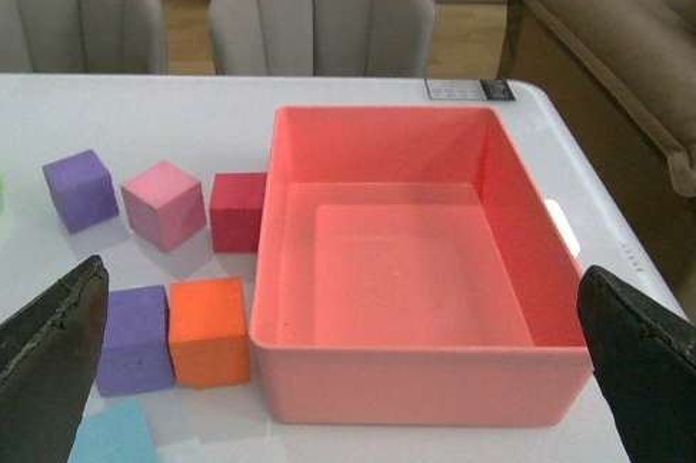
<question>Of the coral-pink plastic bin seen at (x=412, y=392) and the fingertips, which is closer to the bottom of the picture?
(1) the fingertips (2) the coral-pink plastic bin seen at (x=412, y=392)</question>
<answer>2</answer>
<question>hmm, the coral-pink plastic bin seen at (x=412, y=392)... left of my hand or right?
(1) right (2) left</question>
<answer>1</answer>
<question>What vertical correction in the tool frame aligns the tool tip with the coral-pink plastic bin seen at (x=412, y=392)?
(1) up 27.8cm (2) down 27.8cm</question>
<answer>2</answer>
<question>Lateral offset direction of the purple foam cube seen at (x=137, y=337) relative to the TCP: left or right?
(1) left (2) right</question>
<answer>1</answer>
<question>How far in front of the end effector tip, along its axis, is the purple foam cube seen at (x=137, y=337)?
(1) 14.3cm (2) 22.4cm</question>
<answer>2</answer>
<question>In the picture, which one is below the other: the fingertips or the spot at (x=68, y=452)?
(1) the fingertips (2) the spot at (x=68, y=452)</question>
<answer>2</answer>
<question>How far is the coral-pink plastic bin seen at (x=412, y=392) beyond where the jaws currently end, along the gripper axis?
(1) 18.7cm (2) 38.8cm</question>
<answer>1</answer>
